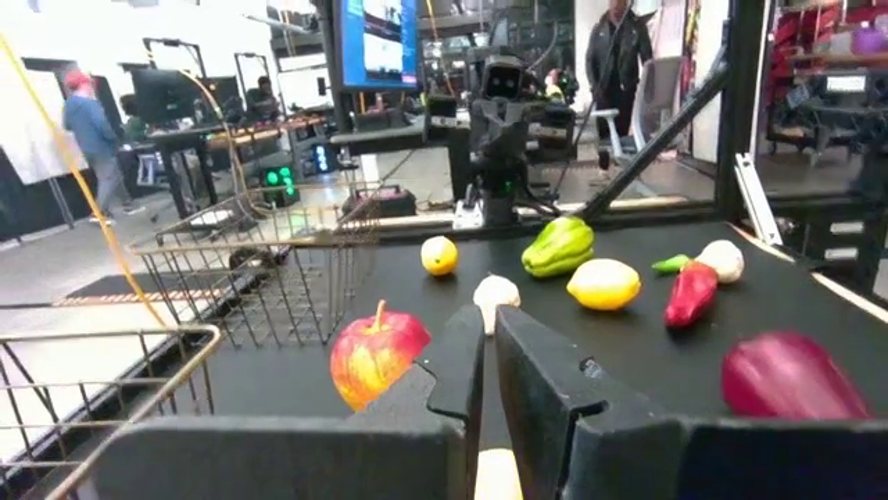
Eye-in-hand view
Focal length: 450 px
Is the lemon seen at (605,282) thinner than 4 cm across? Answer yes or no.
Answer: No
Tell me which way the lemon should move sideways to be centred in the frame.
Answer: Left
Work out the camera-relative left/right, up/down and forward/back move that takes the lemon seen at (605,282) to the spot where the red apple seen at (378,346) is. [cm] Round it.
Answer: 21 cm to the left, 4 cm down and 14 cm back
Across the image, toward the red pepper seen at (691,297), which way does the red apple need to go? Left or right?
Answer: Right
